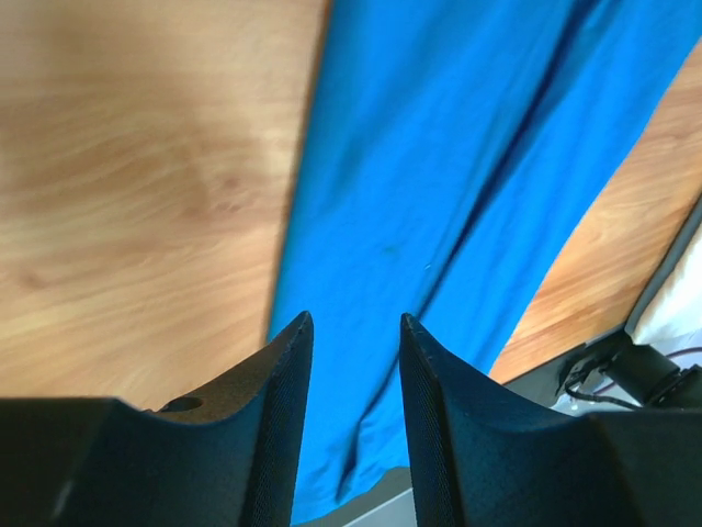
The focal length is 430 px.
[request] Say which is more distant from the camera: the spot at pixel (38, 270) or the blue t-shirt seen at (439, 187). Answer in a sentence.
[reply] The blue t-shirt seen at (439, 187) is further away.
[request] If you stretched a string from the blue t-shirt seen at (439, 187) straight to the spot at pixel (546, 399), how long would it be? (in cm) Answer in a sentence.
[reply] My estimate is 42.0 cm.
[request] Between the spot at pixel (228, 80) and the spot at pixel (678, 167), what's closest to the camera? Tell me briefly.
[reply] Should be the spot at pixel (228, 80).
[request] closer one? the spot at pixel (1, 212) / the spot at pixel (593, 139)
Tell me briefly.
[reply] Closer: the spot at pixel (1, 212)
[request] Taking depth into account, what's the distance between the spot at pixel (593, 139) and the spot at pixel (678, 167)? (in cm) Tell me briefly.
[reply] Around 14.5 cm.
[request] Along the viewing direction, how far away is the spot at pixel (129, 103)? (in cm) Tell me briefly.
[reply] Maybe 13.4 cm.
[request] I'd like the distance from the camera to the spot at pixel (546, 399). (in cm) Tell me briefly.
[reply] About 53.1 cm.
